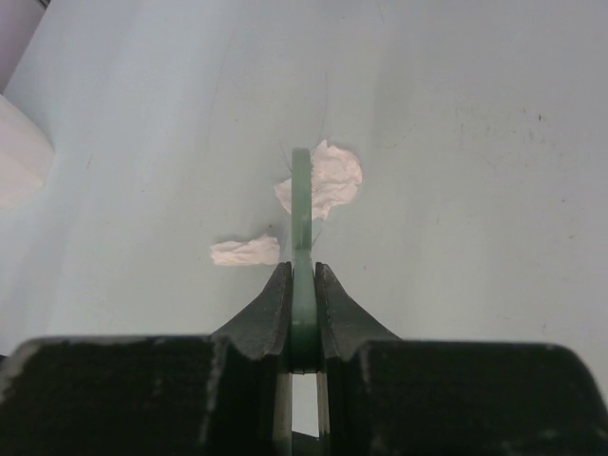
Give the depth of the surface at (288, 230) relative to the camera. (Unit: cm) about 52.0 centimeters
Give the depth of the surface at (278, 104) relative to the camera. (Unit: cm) about 59.4 centimeters
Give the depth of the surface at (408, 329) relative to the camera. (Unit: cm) about 45.3 centimeters
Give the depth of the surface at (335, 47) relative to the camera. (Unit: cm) about 61.3 centimeters
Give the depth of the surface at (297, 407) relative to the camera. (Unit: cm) about 44.6 centimeters
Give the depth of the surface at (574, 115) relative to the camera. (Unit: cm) about 50.4 centimeters
